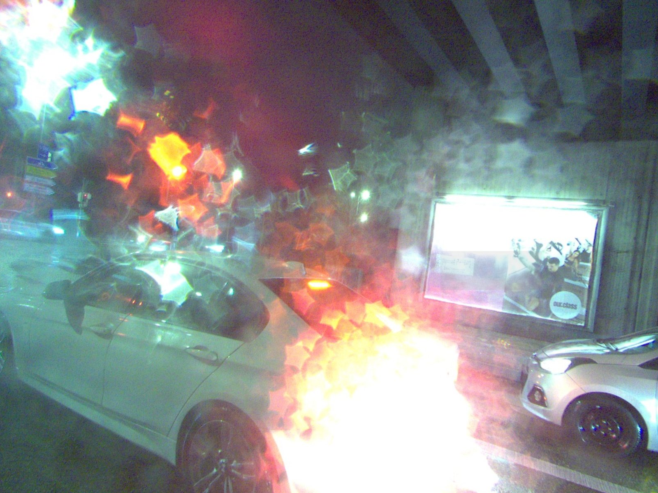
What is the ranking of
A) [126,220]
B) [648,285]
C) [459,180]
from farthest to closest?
[126,220] > [459,180] > [648,285]

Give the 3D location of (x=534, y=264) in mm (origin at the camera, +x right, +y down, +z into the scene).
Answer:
(4853, 414, 9854)

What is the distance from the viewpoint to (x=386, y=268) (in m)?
14.0

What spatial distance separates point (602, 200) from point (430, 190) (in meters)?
3.85

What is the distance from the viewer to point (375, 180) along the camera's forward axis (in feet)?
123

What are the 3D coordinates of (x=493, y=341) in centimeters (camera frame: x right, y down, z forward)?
(364, 203, 913)

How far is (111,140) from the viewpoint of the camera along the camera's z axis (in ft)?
179

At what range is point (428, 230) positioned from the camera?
11114 millimetres

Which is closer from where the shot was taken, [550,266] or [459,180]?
[550,266]

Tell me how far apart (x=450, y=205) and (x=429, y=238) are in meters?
0.98

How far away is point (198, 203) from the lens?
489 inches

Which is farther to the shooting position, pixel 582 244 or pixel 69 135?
pixel 69 135

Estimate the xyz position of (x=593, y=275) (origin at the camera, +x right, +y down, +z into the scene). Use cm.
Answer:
(586, 63, 931)

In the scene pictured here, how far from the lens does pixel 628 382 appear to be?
3.96m

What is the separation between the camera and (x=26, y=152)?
76.0ft

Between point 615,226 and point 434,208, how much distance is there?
3947mm

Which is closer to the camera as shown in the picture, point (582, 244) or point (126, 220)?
point (582, 244)

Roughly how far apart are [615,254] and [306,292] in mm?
9119

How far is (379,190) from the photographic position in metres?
36.7

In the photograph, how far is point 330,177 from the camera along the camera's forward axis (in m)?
37.0

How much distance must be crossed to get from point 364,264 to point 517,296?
5.90 metres

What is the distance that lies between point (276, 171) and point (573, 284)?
2272cm

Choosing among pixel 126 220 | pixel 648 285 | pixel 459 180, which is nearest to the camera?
pixel 648 285
